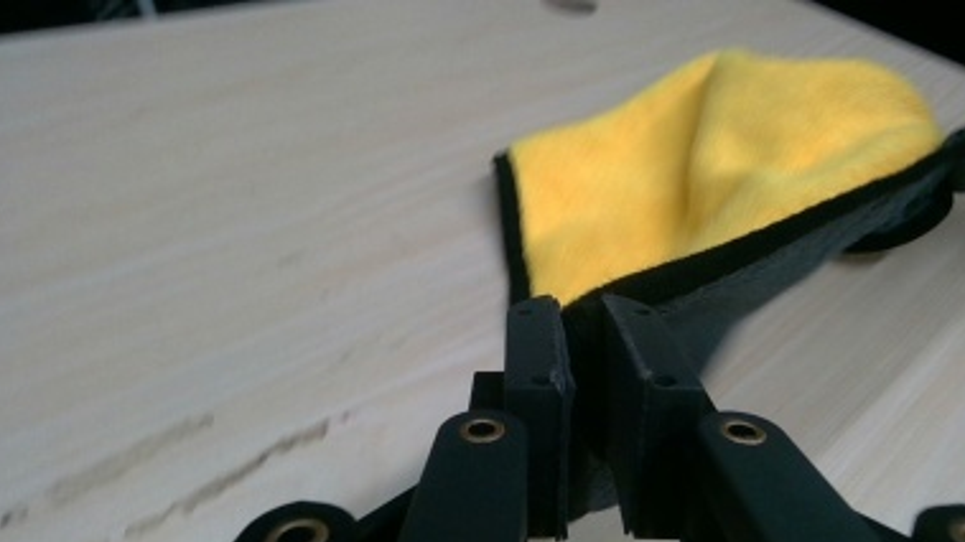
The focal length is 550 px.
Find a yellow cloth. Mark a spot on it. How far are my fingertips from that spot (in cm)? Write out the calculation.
Where the fingertips would meet: pixel (576, 342), depth ~ 11.4 cm
Yellow cloth: pixel (760, 133), depth ~ 25.9 cm
Forward = object depth - fingertip depth = 25.9 - 11.4 = 14.5 cm
Right of the fingertips ~ 9.8 cm
Down from the fingertips ~ -8.8 cm
Straight-line distance = sqrt(forward**2 + right**2 + down**2) = sqrt(14.5**2 + 9.8**2 + (-8.8)**2) = 19.6 cm
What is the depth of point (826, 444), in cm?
20.7
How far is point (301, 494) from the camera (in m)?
0.171
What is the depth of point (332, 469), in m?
0.177
